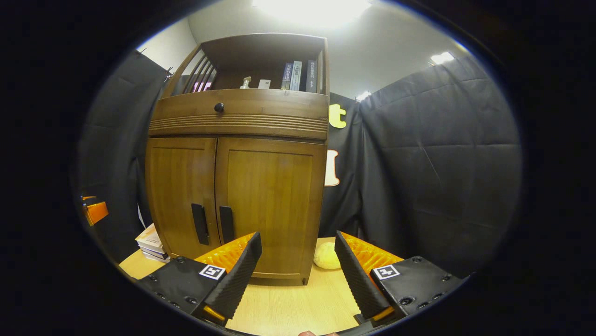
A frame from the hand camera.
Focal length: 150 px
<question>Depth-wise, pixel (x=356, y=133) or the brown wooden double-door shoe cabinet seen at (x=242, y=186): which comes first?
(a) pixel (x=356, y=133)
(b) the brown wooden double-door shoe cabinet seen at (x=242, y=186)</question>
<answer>(b)</answer>
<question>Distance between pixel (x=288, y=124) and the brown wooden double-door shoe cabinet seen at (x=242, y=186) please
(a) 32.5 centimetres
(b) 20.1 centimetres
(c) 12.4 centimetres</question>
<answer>(b)</answer>
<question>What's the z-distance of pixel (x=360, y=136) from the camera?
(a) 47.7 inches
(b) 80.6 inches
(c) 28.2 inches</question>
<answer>(a)</answer>
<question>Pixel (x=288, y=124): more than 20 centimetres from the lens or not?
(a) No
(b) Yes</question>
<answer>(b)</answer>
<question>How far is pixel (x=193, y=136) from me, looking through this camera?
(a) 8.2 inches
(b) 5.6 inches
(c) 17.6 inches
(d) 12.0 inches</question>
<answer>(d)</answer>
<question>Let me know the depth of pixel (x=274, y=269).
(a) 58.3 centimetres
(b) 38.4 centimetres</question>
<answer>(b)</answer>
